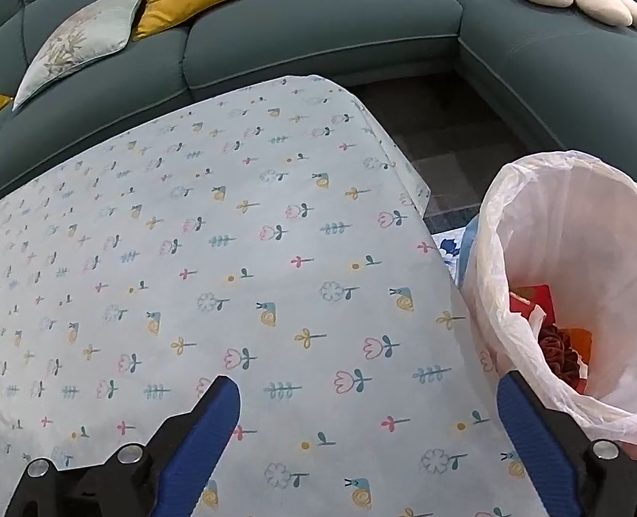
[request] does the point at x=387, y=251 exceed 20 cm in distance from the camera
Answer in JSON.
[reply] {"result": true}
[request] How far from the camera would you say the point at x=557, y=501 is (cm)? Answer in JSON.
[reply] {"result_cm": 5.9}
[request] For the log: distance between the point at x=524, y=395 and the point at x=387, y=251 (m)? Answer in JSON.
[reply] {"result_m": 0.193}
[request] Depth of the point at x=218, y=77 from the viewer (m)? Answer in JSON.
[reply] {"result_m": 0.747}
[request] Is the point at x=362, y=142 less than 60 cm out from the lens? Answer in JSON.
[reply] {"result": true}
